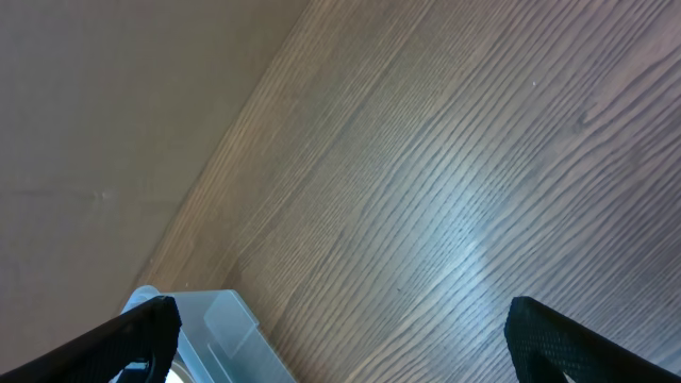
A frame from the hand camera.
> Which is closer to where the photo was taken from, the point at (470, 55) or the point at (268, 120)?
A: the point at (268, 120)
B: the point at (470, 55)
B: the point at (470, 55)
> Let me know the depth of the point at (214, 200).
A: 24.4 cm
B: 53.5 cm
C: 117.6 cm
B: 53.5 cm
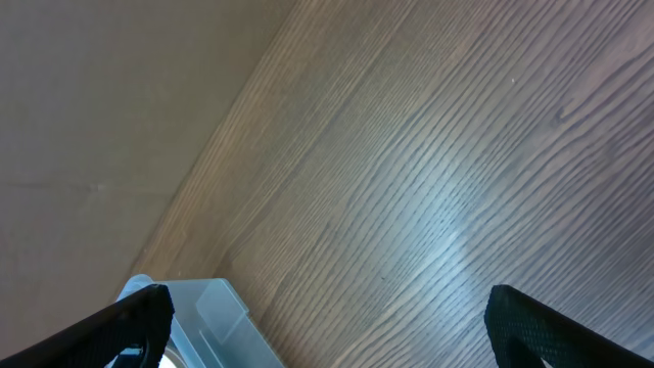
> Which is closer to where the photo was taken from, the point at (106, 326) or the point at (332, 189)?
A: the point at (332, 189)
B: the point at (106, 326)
B: the point at (106, 326)
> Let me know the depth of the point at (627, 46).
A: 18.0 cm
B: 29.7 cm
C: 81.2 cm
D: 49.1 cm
B: 29.7 cm
